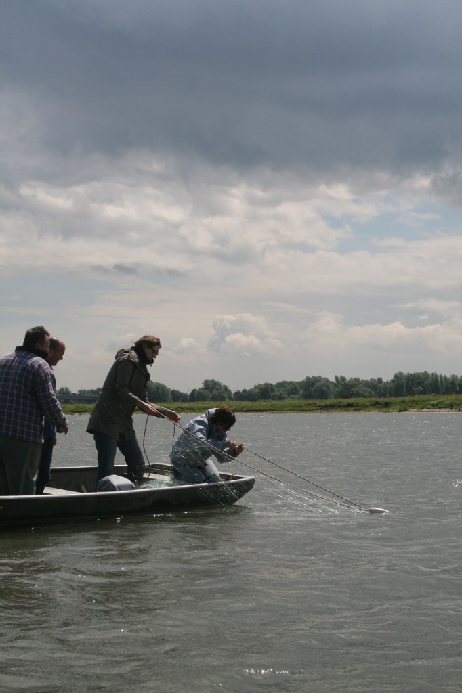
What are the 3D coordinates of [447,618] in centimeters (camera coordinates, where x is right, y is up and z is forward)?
(174, -219, 581)

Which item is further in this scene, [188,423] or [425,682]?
[188,423]

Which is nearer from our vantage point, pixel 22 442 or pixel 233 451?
pixel 22 442

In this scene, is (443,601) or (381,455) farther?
(381,455)

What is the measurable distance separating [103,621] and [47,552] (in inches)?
110

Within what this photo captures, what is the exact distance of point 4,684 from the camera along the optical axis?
4.34 metres

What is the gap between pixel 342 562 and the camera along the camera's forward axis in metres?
7.91

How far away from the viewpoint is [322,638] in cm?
530

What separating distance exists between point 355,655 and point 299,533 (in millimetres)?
4715

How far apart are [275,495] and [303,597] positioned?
7.71 meters

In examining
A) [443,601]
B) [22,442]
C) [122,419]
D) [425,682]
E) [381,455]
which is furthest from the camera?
[381,455]

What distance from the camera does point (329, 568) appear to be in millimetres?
7633

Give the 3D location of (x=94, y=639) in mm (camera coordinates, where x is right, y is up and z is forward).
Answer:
(-972, -2086, 5156)

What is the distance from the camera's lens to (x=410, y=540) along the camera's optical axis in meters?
9.26

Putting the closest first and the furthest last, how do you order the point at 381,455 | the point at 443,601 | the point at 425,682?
the point at 425,682 → the point at 443,601 → the point at 381,455

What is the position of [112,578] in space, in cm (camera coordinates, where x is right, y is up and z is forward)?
(-116, -226, 705)

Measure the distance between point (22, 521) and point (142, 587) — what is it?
112 inches

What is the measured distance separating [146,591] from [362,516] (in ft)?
18.3

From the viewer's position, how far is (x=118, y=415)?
9977mm

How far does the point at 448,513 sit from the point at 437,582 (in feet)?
15.8

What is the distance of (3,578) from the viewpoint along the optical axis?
22.8 ft

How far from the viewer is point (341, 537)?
9438 millimetres

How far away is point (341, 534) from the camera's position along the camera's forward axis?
963 centimetres
